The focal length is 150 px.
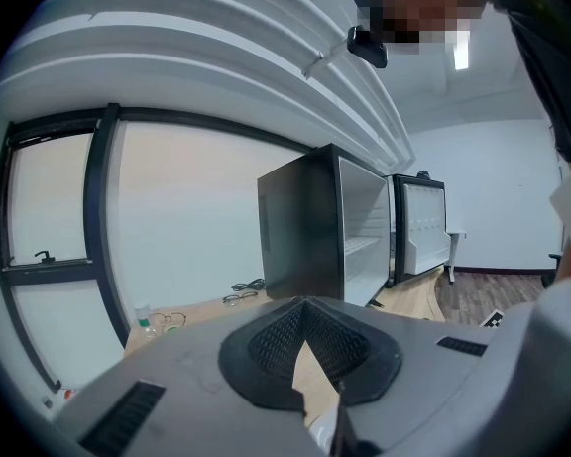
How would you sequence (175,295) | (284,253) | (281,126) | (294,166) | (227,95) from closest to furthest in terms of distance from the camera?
(294,166) < (284,253) < (227,95) < (175,295) < (281,126)

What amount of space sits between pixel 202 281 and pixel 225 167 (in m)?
0.74

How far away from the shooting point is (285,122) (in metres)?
0.98

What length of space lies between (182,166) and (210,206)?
30.1 cm

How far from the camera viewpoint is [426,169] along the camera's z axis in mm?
1859

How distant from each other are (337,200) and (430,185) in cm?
64.6

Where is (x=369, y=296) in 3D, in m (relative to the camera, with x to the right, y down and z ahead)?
(0.275, 0.232, 0.430)

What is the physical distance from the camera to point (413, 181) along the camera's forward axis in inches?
19.50

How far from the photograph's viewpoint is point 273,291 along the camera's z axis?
539 mm

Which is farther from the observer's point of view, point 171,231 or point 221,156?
point 221,156

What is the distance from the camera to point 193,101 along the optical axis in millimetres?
652

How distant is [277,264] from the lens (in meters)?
0.49

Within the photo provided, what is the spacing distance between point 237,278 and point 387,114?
189.9cm

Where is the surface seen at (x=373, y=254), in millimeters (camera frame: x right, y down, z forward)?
(382, 116, 587)

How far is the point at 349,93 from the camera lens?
826 millimetres

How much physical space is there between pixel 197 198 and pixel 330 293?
88.1 centimetres

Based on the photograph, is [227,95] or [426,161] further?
[426,161]

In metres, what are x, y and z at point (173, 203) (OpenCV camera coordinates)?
(-0.641, -0.137, 0.760)

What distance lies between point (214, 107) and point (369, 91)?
113.3 centimetres

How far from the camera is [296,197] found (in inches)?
14.86

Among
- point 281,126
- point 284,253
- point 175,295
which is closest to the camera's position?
point 284,253

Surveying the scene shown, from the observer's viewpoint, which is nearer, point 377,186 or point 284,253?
point 284,253

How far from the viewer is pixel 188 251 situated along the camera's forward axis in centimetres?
80.6
